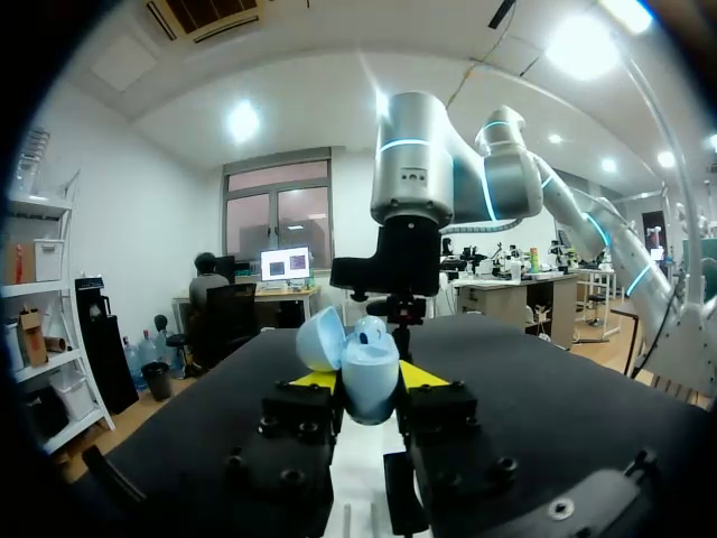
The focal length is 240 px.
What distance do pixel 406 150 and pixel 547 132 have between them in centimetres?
313.3

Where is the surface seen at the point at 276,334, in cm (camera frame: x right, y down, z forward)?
(-26.6, 17.3, 62.5)

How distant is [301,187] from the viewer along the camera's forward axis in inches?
111.81

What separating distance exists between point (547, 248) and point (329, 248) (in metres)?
3.063

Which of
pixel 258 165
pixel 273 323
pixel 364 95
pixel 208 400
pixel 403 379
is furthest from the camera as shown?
pixel 258 165

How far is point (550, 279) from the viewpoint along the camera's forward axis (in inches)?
52.78

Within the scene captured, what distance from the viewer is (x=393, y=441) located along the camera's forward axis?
18.8cm

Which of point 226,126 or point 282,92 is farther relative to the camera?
point 226,126

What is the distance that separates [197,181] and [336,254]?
2203 mm

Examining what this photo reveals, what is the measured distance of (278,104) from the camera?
1.637 metres

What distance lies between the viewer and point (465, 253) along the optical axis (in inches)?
68.84

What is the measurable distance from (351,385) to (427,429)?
0.040 m

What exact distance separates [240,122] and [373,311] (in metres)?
2.285

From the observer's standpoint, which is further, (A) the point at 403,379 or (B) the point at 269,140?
(B) the point at 269,140

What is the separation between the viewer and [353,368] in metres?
0.094

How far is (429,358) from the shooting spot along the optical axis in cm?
40.7

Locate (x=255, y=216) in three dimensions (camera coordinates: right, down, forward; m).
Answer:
(-1.519, -0.770, 2.851)

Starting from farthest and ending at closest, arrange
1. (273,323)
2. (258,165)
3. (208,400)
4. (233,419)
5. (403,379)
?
1. (258,165)
2. (273,323)
3. (208,400)
4. (233,419)
5. (403,379)

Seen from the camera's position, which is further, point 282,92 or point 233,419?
point 282,92

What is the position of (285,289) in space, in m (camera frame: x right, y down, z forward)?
(-0.776, 0.144, 2.085)

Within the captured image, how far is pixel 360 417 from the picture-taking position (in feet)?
0.308

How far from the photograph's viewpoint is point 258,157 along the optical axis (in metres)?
2.672

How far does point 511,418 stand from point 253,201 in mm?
3380
